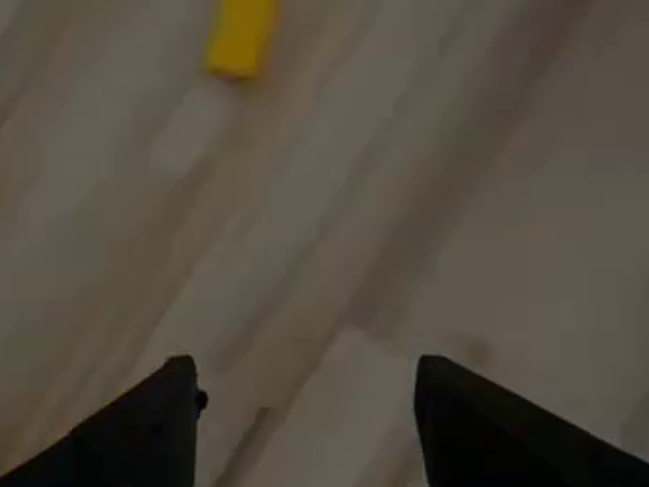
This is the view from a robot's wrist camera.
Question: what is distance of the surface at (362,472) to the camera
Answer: 10.7 inches.

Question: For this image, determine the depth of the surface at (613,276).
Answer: 11.7 inches.

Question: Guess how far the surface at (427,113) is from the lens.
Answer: 11.8 inches.

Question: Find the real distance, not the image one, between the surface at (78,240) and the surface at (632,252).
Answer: 10.1 inches.

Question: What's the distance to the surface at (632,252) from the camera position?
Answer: 11.8 inches.

